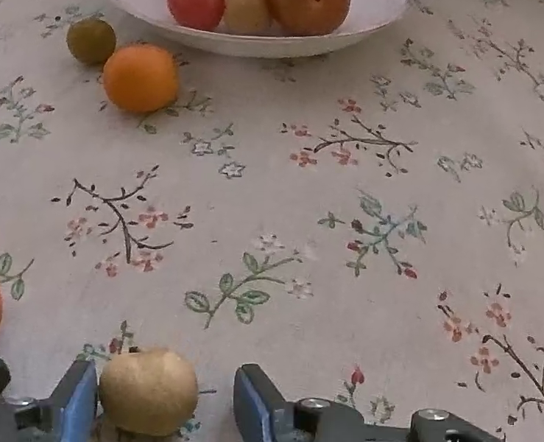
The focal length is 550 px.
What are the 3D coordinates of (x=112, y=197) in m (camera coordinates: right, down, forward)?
(-0.064, -0.010, 0.216)

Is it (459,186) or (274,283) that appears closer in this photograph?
(274,283)

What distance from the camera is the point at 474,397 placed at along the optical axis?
17.4 cm

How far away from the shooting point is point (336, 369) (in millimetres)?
178

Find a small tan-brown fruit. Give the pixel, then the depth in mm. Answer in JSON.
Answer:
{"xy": [148, 390], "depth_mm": 130}

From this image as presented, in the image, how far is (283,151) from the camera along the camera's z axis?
240 millimetres

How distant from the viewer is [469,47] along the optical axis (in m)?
0.304

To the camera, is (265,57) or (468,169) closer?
(468,169)

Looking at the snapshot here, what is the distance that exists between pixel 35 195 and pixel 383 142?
6.12 inches

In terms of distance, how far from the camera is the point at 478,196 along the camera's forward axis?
23.1 cm

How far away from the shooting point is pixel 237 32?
0.269 meters

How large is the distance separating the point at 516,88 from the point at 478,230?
115 mm

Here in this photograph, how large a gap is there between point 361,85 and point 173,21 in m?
0.106

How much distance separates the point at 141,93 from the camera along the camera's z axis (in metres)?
0.234

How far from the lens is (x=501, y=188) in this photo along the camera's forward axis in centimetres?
23.5

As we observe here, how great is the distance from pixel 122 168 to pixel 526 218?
178 millimetres

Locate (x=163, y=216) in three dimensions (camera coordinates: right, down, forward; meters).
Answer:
(-0.043, -0.002, 0.212)

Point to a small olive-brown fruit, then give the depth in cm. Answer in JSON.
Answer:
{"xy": [90, 39], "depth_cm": 25.8}

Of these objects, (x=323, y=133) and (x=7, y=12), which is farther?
(x=7, y=12)
